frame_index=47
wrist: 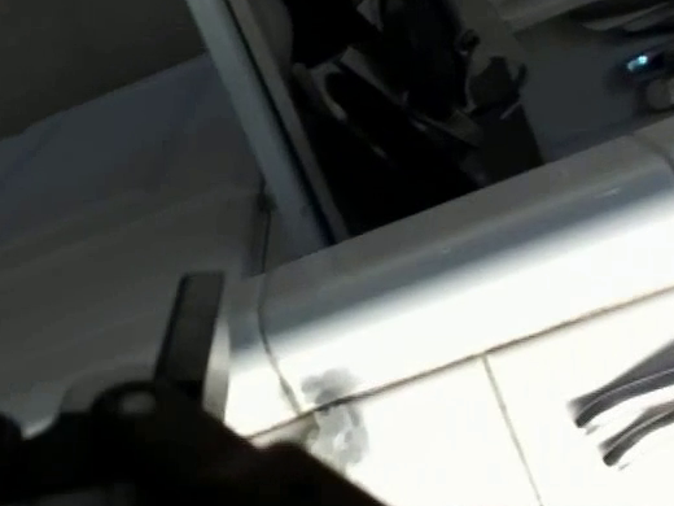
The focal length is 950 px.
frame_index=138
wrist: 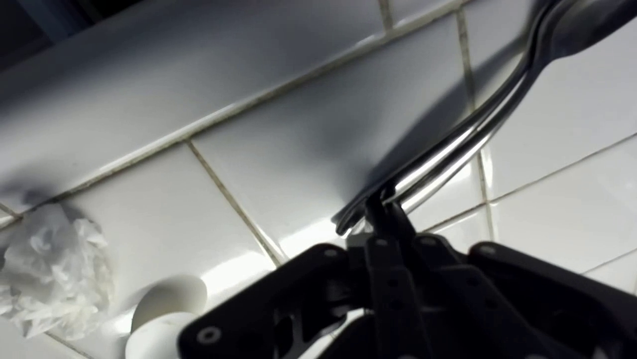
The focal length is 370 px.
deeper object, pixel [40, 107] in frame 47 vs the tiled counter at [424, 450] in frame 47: pixel [40, 107] in frame 47
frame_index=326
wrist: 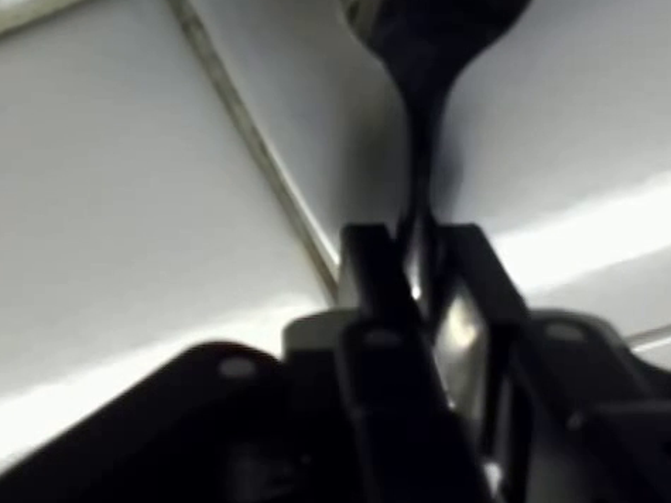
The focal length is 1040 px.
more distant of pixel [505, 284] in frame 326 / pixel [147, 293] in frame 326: pixel [147, 293] in frame 326
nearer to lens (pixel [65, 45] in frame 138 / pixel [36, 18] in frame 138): pixel [65, 45] in frame 138
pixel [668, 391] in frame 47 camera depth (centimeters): 36.1
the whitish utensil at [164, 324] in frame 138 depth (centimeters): 18.0
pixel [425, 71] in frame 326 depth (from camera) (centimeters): 14.8
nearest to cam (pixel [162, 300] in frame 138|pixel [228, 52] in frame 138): pixel [228, 52] in frame 138
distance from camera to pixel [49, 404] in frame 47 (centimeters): 35.9
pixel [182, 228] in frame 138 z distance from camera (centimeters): 16.0
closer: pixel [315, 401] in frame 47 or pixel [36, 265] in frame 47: pixel [315, 401] in frame 47
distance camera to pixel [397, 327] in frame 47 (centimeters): 34.5
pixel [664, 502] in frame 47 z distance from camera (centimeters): 38.1
